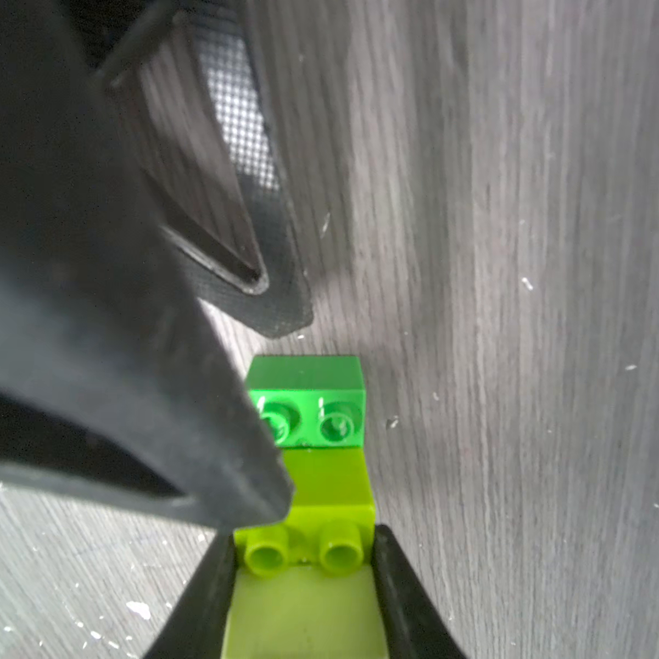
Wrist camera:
What 3D move, in the hand's own frame, puts the fingertips on the green brick at pixel 306,392 in centimeters? Round it. 0 cm left, 3 cm up and 1 cm forward
